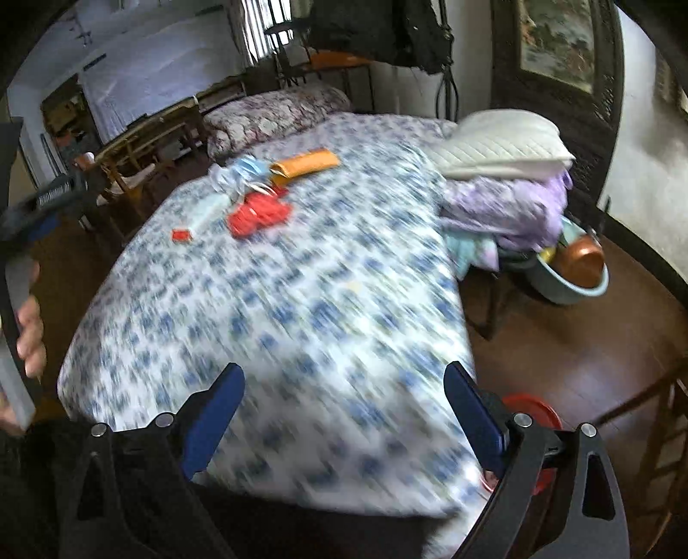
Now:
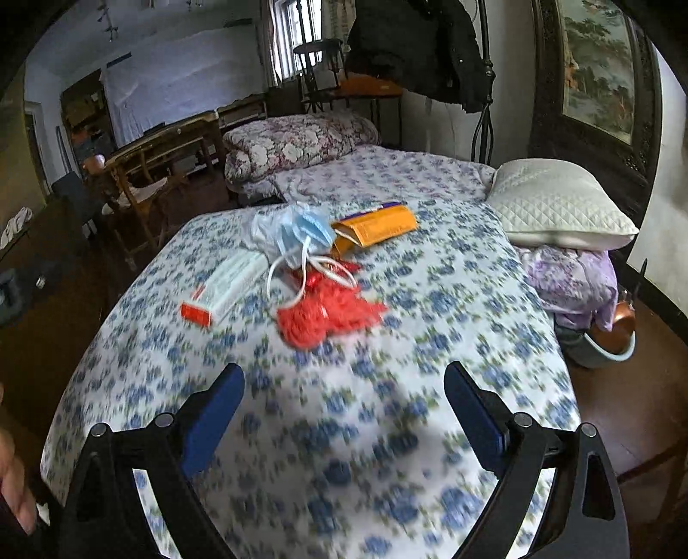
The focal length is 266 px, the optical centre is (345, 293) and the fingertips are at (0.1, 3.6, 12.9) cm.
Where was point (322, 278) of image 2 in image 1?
[252, 193]
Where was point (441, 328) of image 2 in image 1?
[334, 216]
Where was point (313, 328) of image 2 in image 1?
[245, 219]
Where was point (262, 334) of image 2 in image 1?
[222, 237]
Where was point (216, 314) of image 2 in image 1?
[194, 232]
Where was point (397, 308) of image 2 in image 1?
[308, 210]
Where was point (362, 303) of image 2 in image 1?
[276, 204]
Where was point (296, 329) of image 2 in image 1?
[236, 222]
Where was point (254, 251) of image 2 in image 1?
[220, 193]
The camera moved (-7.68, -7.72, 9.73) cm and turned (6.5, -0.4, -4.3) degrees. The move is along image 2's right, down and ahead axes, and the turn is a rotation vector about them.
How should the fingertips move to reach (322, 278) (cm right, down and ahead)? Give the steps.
Same point in image 1: (252, 193)
Lens distortion: too large to triangulate
Depth ≈ 18.9 cm
Right of the camera = (x − centre x) × depth / focal length = (322 − 345) × 18.9 / 266 = -1.6 cm
Down from the camera = (y − centre y) × depth / focal length = (278 − 293) × 18.9 / 266 = -1.1 cm
From the fingertips = (right, down, depth) − fingertips = (-1.6, -1.1, 18.9) − (0.1, 3.6, 12.9) = (-1.7, -4.7, 6.0) cm
Between the fingers? no
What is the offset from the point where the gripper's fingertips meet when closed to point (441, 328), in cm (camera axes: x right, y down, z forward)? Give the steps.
Same point in image 1: (334, 216)
Lens distortion: small
With the camera's turn undone = (334, 216) rotated by (-6.5, 0.4, 4.3) degrees = (341, 247)
Parallax in x = 341 − 441 = -100 px
Pixels from centre = 341 − 345 = -4 px
Depth = (focal length × move right − pixels from centre × move ahead) / parallax = (266 × (-7.68) − (-4) × 9.73) / (-100) = (-2042.88 − (-38.92)) / (-100) = -2003.96 / (-100) = 20.0 cm
Right of the camera ≈ 7.6 cm
Down from the camera ≈ 2.8 cm
From the fingertips = (right, down, depth) − fingertips = (7.6, 2.8, 20.0) − (0.1, 3.6, 12.9) = (7.5, -0.8, 7.1) cm
Between the fingers? no
